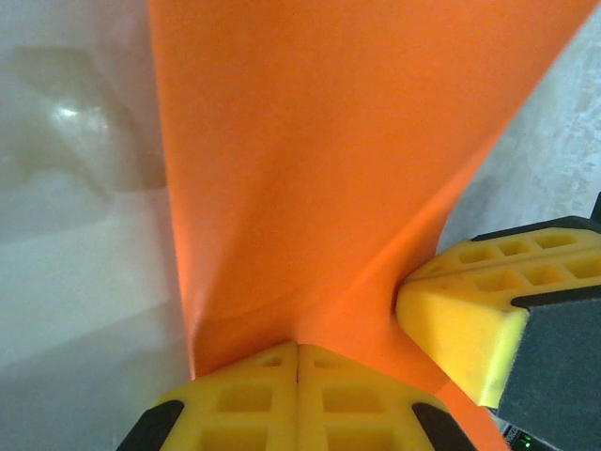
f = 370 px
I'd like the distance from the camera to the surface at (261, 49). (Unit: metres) approx. 0.062 m
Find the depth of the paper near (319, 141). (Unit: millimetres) approx. 77 mm
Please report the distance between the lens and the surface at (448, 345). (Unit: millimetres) approx. 109 mm
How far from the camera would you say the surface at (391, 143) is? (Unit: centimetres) approx. 9.6 cm
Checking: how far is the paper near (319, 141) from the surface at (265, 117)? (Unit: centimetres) approx. 1.5 cm
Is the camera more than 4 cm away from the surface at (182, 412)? yes
